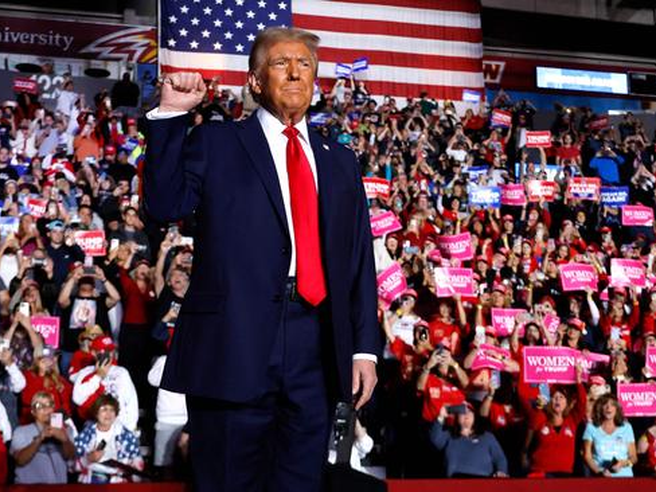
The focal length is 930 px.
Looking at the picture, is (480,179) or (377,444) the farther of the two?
(480,179)

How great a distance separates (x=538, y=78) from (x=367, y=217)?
50.7ft

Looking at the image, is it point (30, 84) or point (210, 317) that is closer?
point (210, 317)

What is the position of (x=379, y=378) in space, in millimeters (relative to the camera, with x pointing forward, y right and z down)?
(6235, 348, 891)

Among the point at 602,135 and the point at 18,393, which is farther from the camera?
the point at 602,135

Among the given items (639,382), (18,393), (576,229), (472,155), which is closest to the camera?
(18,393)

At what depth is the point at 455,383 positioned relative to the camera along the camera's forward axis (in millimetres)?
6307

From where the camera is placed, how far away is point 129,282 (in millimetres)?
6788

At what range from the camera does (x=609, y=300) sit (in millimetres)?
8037

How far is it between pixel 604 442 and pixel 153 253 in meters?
3.77

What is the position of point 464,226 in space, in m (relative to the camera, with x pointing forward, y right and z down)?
(9.16, 1.35, -0.19)

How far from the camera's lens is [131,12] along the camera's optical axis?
16.9 metres

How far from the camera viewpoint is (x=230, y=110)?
10.9m

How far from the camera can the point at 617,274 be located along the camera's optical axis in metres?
8.34

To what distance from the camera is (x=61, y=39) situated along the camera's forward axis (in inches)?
550

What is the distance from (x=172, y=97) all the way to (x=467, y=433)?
4.50 metres

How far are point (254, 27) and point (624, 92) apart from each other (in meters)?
7.86

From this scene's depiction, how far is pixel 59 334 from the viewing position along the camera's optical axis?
253 inches

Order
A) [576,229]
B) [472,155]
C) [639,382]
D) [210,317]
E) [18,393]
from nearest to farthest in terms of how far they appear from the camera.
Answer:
[210,317] → [18,393] → [639,382] → [576,229] → [472,155]

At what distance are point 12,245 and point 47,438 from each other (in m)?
2.26

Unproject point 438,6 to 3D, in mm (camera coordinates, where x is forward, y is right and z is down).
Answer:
(16164, 1933, -4183)

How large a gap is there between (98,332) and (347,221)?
443 cm

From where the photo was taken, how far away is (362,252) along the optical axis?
6.59ft
